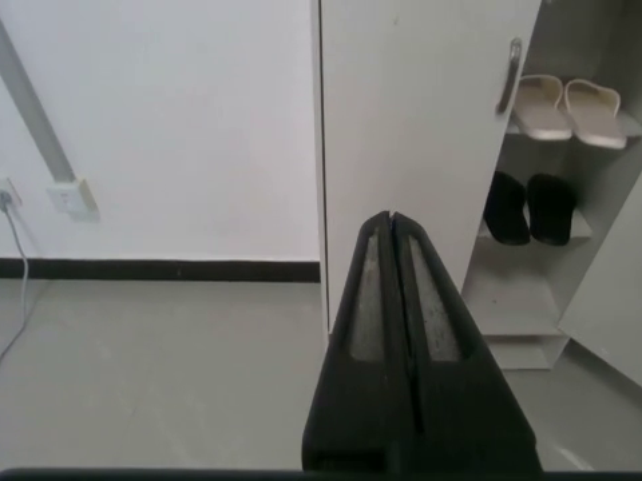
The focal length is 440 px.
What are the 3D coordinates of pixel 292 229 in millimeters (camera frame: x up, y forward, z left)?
(27, 1068, 67)

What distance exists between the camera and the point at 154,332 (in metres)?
1.074

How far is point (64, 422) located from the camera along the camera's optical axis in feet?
3.015

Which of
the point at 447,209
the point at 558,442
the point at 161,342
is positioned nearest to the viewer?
the point at 447,209

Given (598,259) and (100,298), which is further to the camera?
(100,298)

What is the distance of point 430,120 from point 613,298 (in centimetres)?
49.1

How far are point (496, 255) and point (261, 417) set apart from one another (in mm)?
645

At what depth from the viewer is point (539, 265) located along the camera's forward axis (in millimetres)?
999

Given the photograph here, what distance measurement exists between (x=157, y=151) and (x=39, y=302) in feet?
1.783

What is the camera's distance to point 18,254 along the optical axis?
1.164 m

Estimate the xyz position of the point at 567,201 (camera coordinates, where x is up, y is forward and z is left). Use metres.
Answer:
(0.076, 0.806, -0.471)

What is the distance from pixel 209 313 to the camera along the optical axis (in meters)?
1.112

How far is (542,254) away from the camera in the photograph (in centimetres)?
98.7

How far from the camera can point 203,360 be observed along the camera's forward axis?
1013 millimetres

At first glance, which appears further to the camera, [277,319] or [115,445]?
[277,319]

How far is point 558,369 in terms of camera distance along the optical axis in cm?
97.1

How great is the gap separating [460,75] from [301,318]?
0.723 metres
